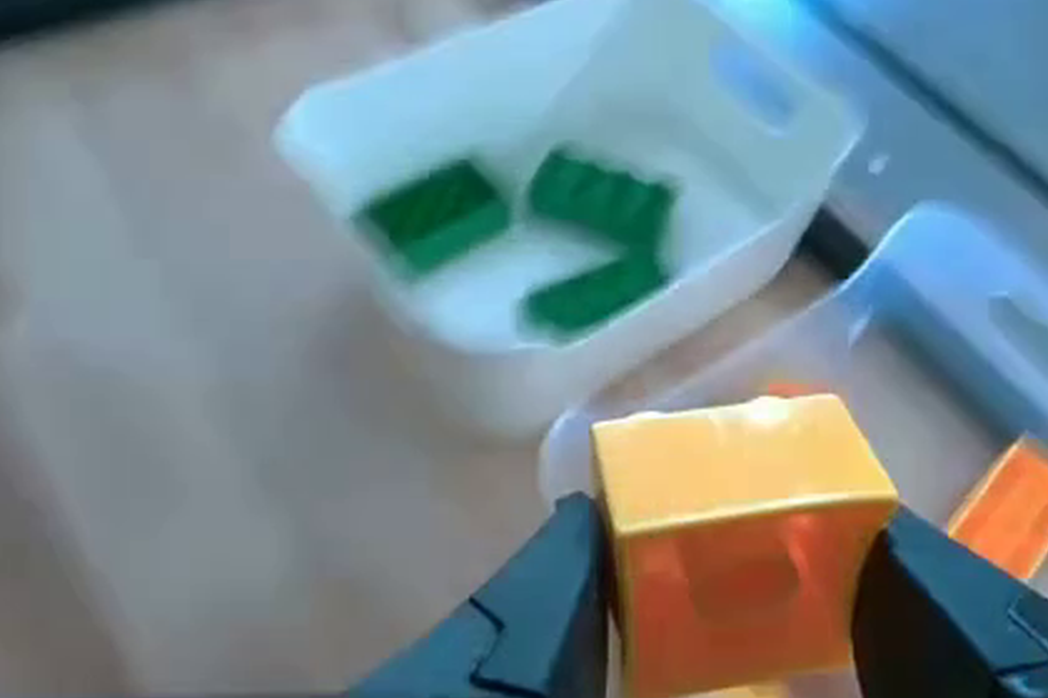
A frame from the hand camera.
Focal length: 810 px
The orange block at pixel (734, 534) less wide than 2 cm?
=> no
